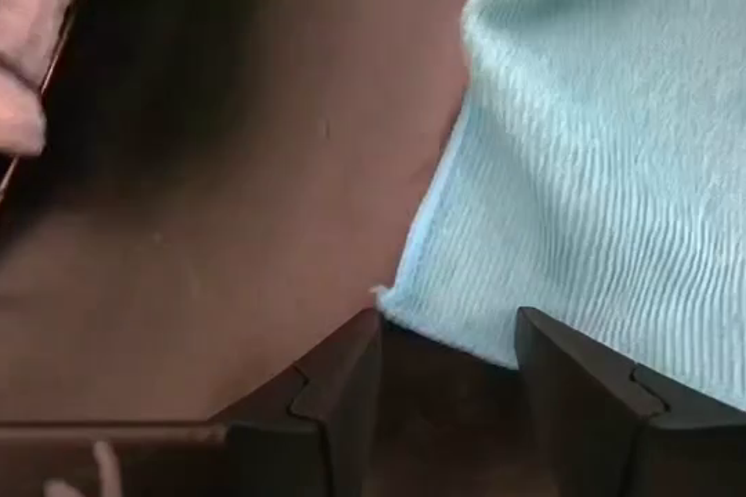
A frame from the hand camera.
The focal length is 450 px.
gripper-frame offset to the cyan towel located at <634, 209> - 4.6 cm to the right, 2.8 cm up, 1.1 cm forward
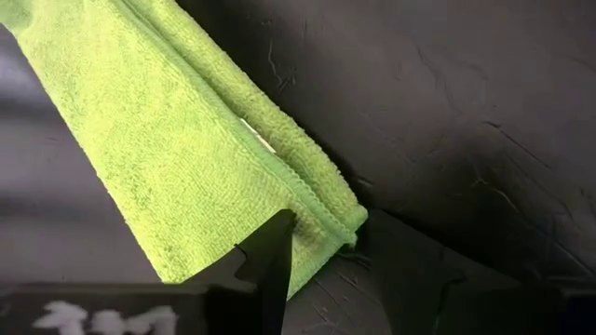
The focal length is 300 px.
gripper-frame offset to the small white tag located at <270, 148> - 2.2 cm to the left, 2.1 cm up, 1.9 cm forward
